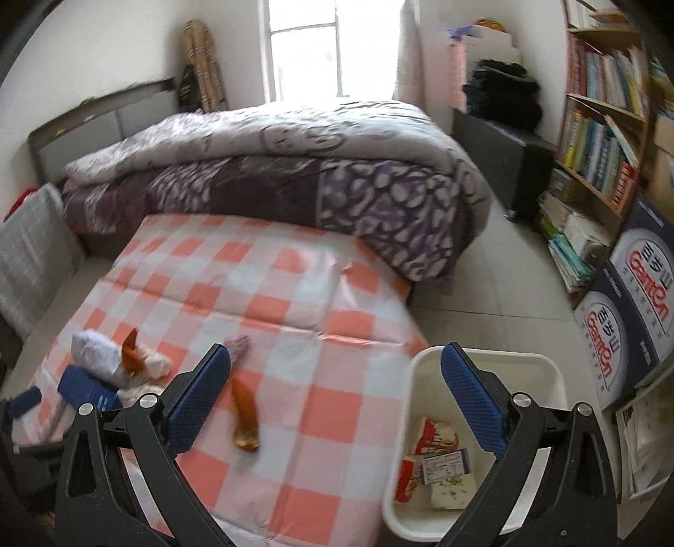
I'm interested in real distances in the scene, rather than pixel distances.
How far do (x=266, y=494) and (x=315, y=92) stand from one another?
275.4 cm

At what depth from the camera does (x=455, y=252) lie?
494 mm

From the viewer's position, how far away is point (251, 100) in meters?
2.098

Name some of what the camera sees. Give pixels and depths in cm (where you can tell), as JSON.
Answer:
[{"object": "grey crumpled bag", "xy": [97, 354]}, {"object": "white bin", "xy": [484, 362], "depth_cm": 27.0}, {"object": "red-and-white checked cloth", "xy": [295, 295], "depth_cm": 35.4}, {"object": "blue box", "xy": [86, 389]}, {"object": "bookshelf", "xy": [606, 118]}]

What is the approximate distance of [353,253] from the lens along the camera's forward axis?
440 mm

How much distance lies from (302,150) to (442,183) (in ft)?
0.991

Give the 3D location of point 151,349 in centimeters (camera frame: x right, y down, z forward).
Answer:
(-26.1, 10.3, 28.5)

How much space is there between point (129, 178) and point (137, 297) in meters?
0.614

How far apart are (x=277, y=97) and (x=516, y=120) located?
214.7cm

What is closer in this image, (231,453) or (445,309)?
(231,453)

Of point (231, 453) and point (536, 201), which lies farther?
point (536, 201)

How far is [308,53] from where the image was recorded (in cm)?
177.4

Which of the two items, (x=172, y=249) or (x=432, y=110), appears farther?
(x=432, y=110)

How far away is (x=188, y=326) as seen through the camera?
0.315 m

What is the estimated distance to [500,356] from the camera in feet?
0.864

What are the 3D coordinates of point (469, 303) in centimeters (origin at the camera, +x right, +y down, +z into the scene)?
(37.1, 7.7, 66.3)

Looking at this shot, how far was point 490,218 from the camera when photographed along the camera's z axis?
39.78 inches

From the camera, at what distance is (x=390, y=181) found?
1.488 feet
